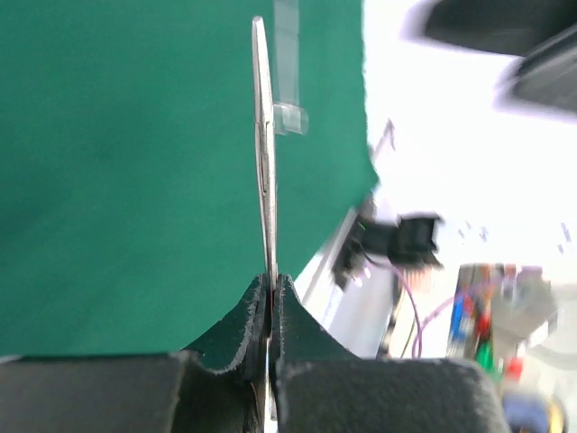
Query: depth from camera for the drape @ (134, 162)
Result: 20.4 centimeters.
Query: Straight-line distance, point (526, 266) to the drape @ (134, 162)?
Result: 47.5 centimeters.
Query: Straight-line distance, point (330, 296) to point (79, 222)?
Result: 42.5 centimeters.
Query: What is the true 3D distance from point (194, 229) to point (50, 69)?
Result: 13.0 centimeters.
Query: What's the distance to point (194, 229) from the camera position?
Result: 25.7 centimeters.
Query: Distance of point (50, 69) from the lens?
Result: 15.8 centimeters.
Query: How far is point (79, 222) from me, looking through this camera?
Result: 18.0 centimeters.
